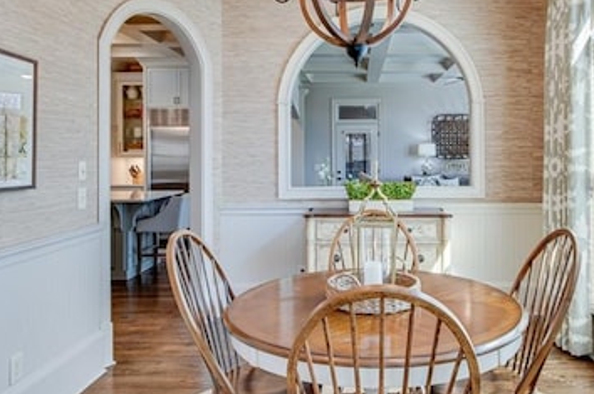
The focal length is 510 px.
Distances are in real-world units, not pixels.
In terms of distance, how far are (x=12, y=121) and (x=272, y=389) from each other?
1780mm

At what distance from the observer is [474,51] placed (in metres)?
4.12

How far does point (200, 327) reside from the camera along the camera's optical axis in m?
2.18

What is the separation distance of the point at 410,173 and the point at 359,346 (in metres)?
8.41

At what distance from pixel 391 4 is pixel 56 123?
6.51 feet

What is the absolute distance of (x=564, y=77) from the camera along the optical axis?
329cm

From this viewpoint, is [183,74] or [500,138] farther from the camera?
[183,74]

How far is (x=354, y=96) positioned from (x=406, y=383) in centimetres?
898

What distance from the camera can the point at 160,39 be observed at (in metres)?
6.13

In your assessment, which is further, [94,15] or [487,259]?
[487,259]

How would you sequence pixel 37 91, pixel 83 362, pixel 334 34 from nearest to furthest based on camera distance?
pixel 334 34, pixel 37 91, pixel 83 362

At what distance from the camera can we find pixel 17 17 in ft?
8.78

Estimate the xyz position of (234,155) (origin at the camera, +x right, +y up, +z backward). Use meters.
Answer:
(-0.52, 0.38, -4.53)

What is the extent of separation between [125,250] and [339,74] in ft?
17.0

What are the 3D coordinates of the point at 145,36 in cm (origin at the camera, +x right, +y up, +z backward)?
(-167, 183, -589)

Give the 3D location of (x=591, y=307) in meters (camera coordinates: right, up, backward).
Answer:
(1.99, -0.75, -3.34)

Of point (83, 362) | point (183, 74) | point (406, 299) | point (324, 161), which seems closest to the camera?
point (406, 299)

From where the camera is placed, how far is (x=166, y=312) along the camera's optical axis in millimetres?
4772

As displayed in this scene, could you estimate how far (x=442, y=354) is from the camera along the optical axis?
151cm

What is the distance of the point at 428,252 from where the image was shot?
13.2 feet

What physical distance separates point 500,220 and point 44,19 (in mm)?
3560

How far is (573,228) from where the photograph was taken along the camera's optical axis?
3246 millimetres
